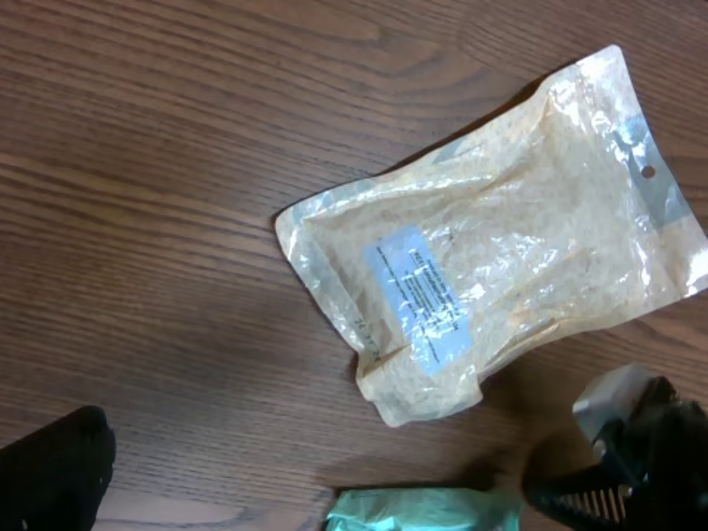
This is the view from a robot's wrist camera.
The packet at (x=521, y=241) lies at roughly 0.265 metres from the camera.
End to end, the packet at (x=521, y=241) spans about 0.221 metres.
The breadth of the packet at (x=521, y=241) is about 0.131 metres.
